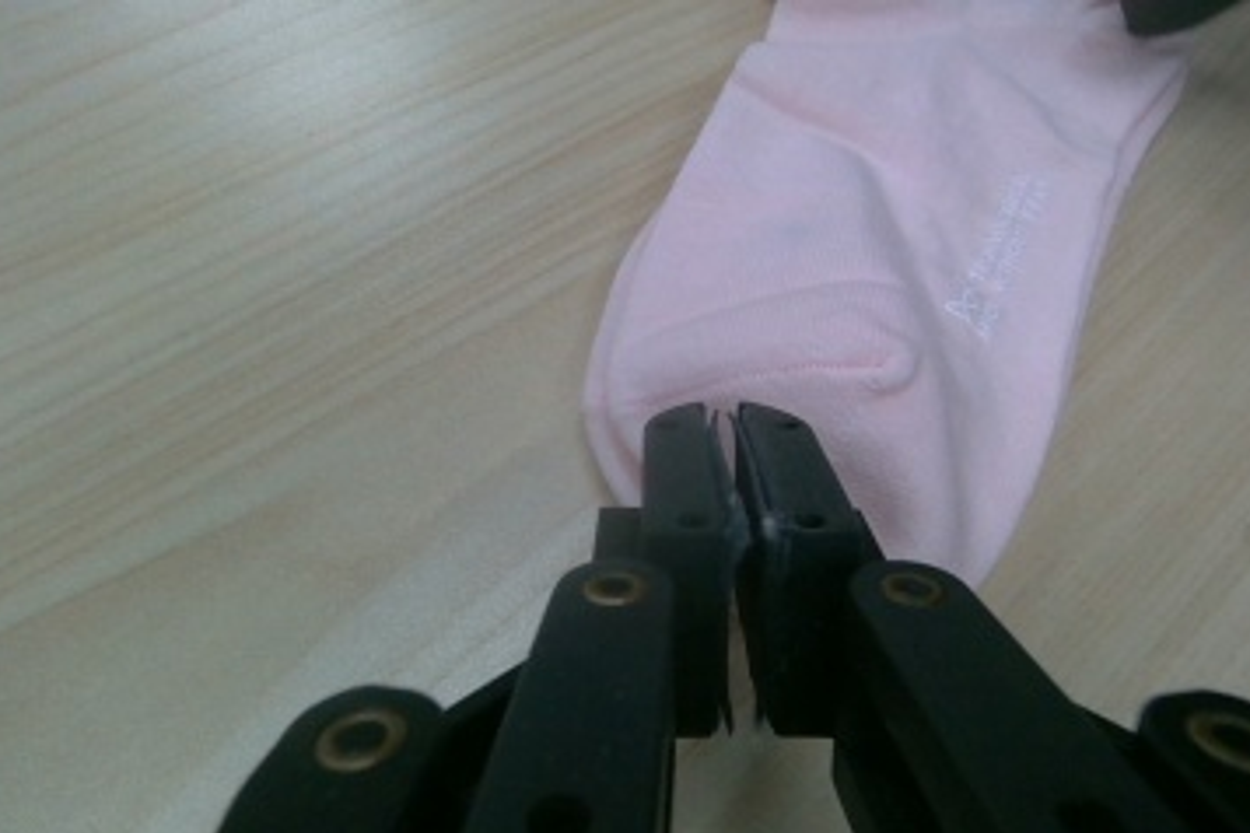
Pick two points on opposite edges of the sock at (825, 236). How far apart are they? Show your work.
Real size ≈ 8.0 cm
Edge pixels: (677, 182), (1078, 330)
Size in pixels = √((1078 - 677)² + (330 - 182)²) = 427 px
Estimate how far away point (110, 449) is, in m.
0.12
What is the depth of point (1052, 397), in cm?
13.0
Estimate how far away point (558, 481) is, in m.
0.12
